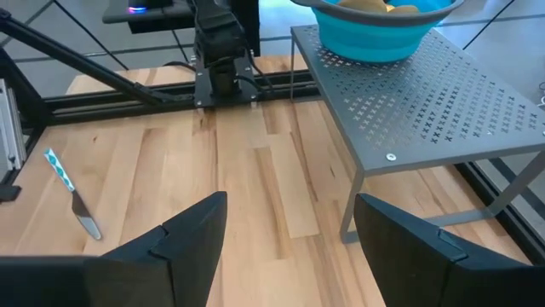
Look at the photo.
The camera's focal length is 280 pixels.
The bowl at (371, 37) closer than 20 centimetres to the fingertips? No
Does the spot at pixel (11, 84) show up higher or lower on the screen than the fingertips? Higher
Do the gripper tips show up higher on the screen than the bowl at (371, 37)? No
